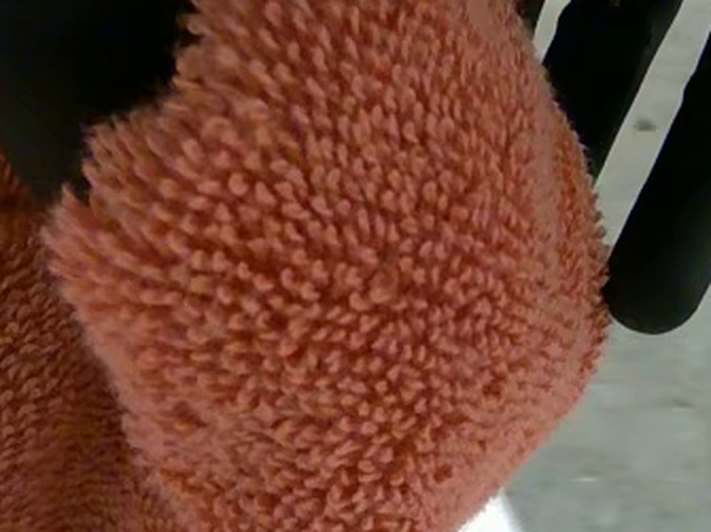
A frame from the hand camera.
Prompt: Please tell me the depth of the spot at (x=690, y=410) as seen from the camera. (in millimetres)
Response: About 500 mm from the camera.

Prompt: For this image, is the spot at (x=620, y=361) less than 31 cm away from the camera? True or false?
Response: false

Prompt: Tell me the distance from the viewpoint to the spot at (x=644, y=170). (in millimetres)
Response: I'd say 476 mm.

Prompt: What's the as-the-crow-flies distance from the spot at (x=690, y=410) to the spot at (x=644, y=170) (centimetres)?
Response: Estimated: 15 cm.

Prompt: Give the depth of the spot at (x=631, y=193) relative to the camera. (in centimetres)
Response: I'd say 48 cm.

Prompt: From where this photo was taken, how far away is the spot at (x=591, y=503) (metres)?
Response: Roughly 0.51 m.

